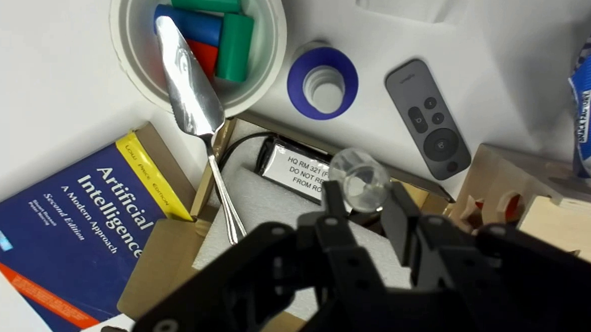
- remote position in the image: (428, 118)
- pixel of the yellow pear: Yellow pear not found
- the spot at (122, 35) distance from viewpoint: 325 mm
